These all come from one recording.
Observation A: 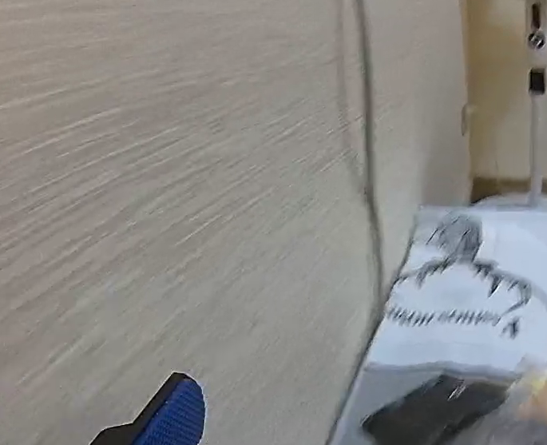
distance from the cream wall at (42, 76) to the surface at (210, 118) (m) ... 0.083
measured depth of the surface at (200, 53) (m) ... 0.180
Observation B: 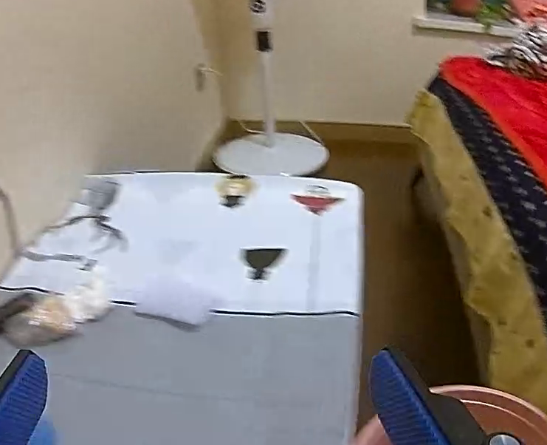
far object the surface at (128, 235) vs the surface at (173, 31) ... surface at (173, 31)
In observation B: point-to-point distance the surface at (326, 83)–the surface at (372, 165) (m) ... 0.354
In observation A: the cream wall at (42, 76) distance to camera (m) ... 0.116
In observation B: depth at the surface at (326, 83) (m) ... 1.668
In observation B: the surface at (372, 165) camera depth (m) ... 1.619
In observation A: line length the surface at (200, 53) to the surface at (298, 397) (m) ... 0.194
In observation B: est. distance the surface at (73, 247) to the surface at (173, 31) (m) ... 0.819
